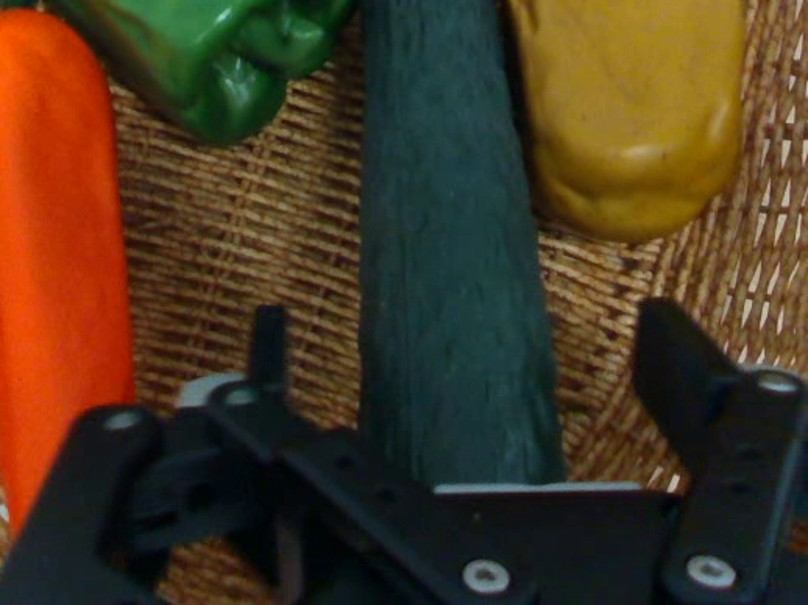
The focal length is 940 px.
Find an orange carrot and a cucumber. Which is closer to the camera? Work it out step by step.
Orange carrot: at (25, 99), depth ~ 22.1 cm
Cucumber: at (456, 336), depth ~ 17.9 cm
Compare the depths: 17.9 < 22.1
Closer to the camera: cucumber
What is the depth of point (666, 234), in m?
0.23
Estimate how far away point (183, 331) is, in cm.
25.4
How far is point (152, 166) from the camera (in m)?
0.27
